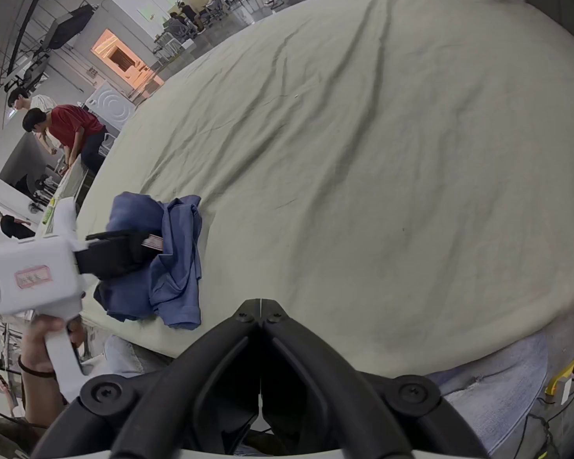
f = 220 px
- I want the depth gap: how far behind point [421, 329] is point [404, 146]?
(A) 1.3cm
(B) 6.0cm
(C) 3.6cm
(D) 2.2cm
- (B) 6.0cm
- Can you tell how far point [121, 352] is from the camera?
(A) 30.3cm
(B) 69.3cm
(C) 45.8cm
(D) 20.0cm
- (A) 30.3cm
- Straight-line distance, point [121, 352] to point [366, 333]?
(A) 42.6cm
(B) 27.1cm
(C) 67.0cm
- (A) 42.6cm
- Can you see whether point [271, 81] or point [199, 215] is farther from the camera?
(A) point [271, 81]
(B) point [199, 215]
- (A) point [271, 81]
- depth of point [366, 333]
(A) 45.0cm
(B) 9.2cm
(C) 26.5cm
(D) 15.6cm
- (D) 15.6cm
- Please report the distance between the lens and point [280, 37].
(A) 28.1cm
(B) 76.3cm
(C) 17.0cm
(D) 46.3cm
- (D) 46.3cm
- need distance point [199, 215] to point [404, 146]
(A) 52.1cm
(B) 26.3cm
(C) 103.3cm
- (B) 26.3cm
